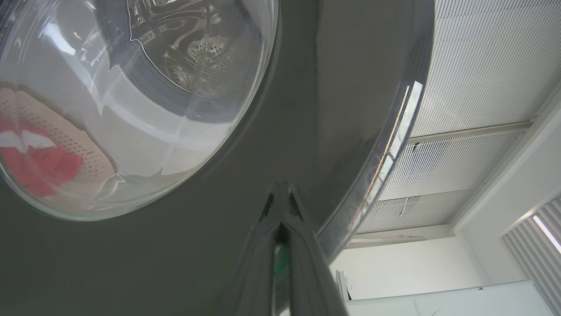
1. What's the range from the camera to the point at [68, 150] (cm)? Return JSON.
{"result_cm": 43.3}
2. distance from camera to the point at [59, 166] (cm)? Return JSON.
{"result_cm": 43.4}
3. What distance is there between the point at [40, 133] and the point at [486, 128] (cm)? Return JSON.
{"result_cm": 223.2}
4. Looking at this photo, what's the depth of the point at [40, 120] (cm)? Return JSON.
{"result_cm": 38.8}
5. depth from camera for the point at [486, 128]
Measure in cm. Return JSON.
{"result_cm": 147.7}
